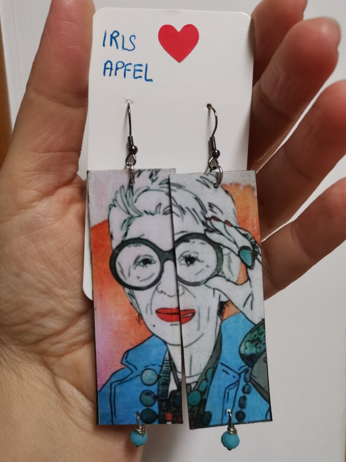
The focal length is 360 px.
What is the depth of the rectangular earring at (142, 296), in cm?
11.2
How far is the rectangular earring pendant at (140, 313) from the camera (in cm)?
11.2
